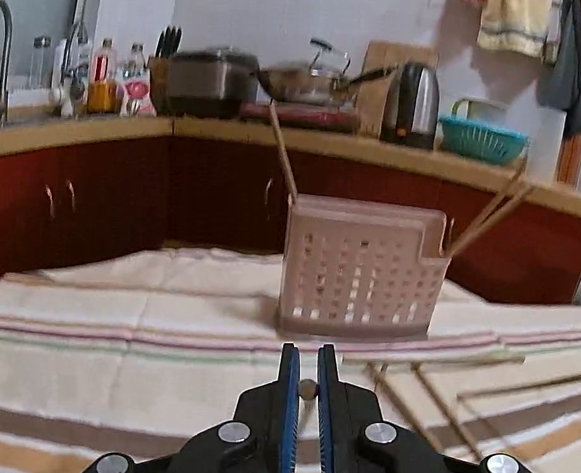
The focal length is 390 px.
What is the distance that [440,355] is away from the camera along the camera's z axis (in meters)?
0.409

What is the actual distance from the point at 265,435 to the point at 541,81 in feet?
4.695

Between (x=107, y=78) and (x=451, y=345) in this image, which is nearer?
(x=451, y=345)

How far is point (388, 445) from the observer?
6.9cm

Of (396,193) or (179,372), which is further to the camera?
(396,193)

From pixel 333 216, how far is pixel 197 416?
22.1 cm

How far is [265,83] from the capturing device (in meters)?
1.090

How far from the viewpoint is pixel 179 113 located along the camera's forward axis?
45.48 inches

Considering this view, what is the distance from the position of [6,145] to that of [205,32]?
3.991ft

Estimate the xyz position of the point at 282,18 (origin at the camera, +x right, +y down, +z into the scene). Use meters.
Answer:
(-0.042, -0.872, 1.385)

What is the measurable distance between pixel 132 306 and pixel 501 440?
42.5 cm

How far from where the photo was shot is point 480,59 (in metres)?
1.137

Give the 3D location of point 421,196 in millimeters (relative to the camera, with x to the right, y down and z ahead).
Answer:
(278, -88, 798)

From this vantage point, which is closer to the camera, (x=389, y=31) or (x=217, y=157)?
(x=217, y=157)

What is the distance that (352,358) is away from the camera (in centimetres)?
38.7

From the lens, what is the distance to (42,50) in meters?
1.091

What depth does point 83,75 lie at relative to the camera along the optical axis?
1.118 m

